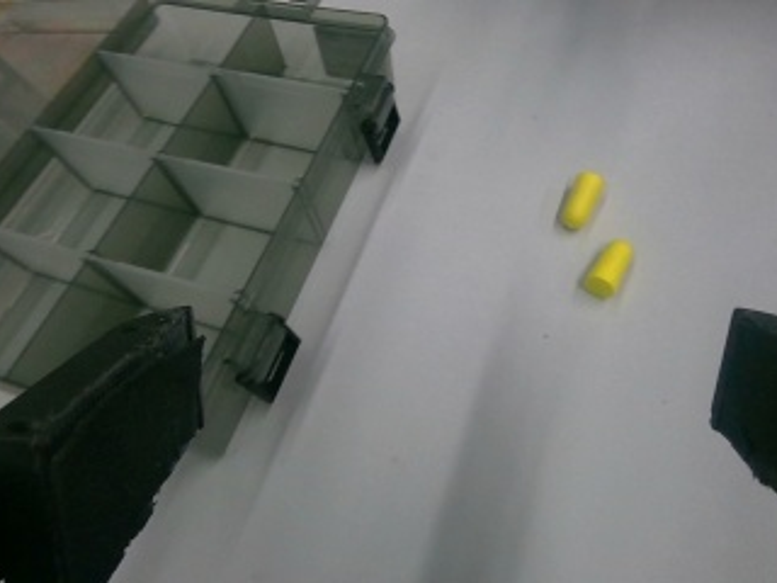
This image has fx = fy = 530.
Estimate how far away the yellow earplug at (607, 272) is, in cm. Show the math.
Actual span ~ 2.4 cm
Opposite edges: (597, 294), (623, 242)
Span in the image = sqrt((623 - 597)**2 + (294 - 242)**2) = 58 px
Depth = focal length * actual span / span in the image = 530 * 2.4 / 58 = 21.9 cm
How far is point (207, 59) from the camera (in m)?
0.292
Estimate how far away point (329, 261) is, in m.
0.230
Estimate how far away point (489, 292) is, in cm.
21.6
